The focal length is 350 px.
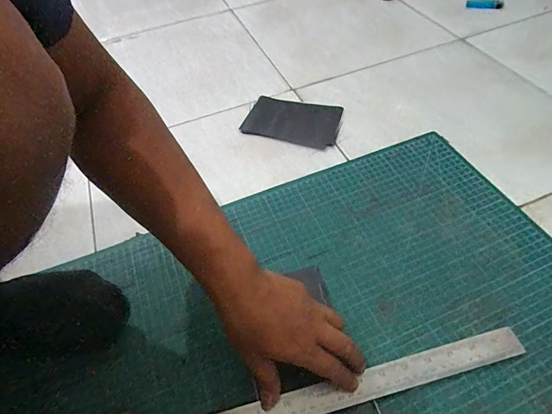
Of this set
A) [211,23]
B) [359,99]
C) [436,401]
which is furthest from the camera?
[211,23]

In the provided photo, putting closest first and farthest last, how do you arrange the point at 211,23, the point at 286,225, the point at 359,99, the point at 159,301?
the point at 159,301
the point at 286,225
the point at 359,99
the point at 211,23

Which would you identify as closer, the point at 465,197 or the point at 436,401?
the point at 436,401

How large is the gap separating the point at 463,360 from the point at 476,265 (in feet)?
0.416

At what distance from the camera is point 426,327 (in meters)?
0.397

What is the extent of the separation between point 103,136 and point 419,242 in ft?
1.275

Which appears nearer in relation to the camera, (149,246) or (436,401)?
(436,401)

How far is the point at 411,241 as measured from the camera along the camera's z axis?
463 mm

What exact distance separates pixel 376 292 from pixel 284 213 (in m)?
0.164

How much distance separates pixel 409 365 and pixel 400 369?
0.037 ft

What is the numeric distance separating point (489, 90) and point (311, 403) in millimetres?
619

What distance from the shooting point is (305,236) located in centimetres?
48.2

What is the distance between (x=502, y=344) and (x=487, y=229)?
15.4 centimetres

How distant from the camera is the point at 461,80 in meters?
0.657

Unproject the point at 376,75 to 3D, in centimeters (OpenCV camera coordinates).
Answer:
(19.1, -25.2, 67.1)

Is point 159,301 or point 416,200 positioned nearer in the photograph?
point 159,301

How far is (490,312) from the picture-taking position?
401mm

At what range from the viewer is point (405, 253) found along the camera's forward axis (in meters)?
0.455

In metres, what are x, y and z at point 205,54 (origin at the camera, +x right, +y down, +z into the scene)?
(-0.161, -0.349, 0.801)

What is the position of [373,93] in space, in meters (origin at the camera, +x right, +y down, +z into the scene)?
(0.181, -0.211, 0.653)

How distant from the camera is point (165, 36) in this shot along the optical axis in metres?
0.836

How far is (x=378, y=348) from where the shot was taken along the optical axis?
385 mm

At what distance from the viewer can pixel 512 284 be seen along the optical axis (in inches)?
16.51
